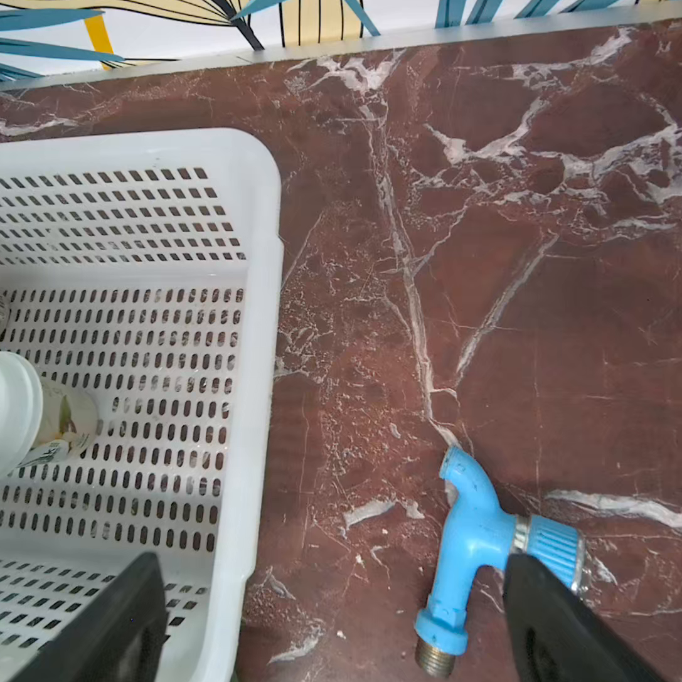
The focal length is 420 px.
How far away is the blue tap fitting at (468, 538) from the hand's fingertips? A rough figure will do. Write numbers in words.
Sixteen centimetres

